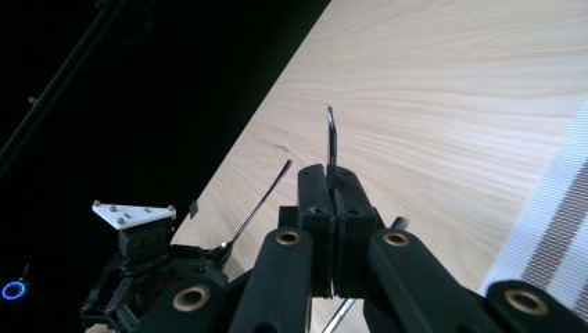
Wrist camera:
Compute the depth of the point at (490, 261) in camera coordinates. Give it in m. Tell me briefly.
Maybe 0.175 m.
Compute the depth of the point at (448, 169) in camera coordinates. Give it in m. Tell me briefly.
Maybe 0.226 m.
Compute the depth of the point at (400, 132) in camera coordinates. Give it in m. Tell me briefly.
Maybe 0.283 m.
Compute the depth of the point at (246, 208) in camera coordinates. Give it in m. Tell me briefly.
Maybe 0.424 m.
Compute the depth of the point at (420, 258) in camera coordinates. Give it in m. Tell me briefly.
Maybe 0.063 m.
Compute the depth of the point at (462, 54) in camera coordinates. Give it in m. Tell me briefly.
Maybe 0.275 m.
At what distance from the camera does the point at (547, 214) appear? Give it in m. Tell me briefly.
The camera is 0.167 m from the point at (547, 214).
